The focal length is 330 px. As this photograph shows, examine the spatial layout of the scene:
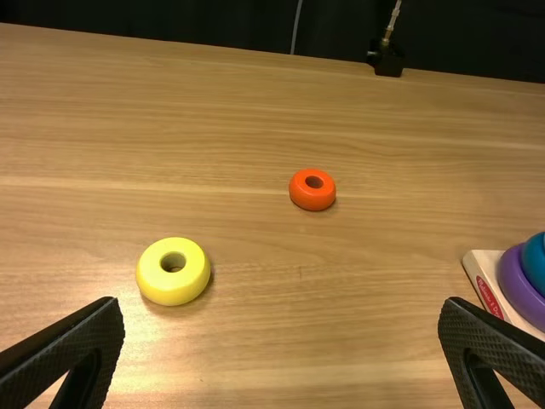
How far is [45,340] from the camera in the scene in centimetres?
6.3

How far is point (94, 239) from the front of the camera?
0.819ft

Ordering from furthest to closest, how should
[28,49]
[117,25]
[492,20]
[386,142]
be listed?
[492,20], [117,25], [28,49], [386,142]

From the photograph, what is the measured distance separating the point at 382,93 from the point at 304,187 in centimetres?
30.0

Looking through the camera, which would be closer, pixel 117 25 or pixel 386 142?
pixel 386 142

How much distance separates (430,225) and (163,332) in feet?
0.81

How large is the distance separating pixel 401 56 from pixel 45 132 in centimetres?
52.4

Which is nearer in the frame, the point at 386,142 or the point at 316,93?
the point at 386,142

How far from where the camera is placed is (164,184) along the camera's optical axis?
0.30 metres

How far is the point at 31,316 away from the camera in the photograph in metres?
0.20

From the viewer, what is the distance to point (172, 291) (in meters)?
0.21

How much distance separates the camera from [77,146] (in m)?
0.32

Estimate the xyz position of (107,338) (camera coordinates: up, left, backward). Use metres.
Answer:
(-0.030, 0.037, -0.074)

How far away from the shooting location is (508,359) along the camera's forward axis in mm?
60

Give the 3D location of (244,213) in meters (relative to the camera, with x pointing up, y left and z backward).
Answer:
(-0.009, 0.027, -0.290)

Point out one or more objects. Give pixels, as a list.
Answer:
- purple ring (513, 285)

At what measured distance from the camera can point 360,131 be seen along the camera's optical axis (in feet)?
1.37

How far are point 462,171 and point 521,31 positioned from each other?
0.49 meters
